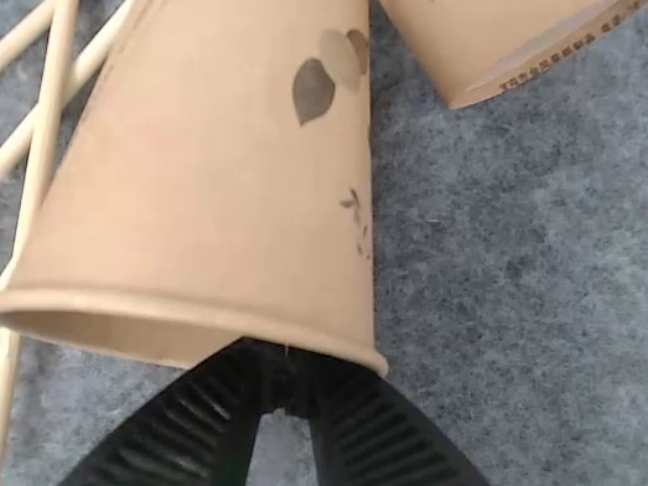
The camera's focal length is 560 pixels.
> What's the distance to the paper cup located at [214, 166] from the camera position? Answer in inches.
Looks like 3.5 inches.
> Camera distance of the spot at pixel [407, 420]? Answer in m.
I'd estimate 0.095 metres.
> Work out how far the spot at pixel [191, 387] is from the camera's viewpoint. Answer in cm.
Roughly 10.3 centimetres.
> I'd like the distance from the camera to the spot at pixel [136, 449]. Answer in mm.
Its depth is about 87 millimetres.
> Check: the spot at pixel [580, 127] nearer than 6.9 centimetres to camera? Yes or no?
No
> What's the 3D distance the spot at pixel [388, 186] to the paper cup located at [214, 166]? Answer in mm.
It's about 77 millimetres.
